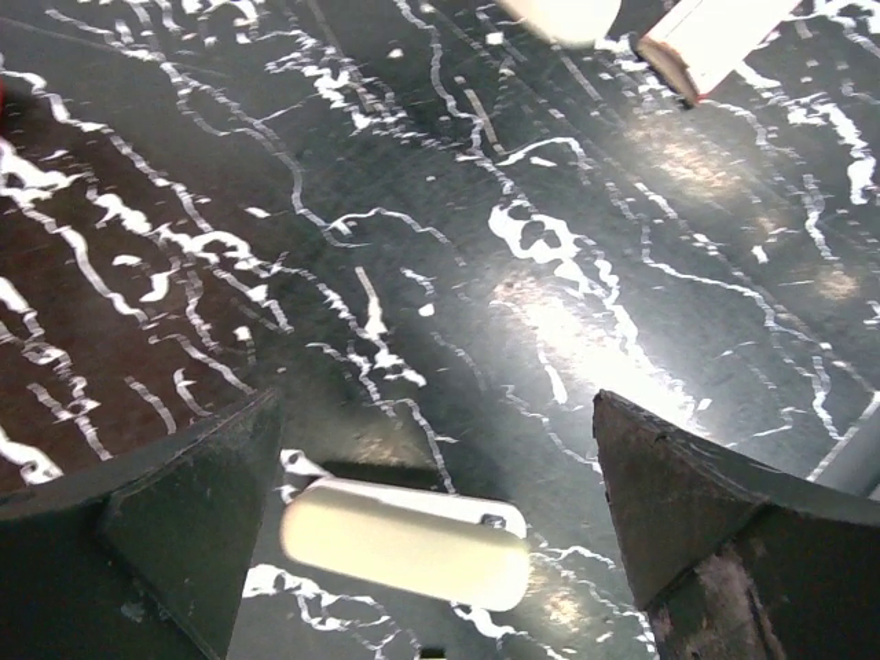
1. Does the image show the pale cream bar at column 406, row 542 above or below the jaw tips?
below
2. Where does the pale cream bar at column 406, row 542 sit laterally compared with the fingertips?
12 millimeters left
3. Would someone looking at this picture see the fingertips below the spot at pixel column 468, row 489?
no
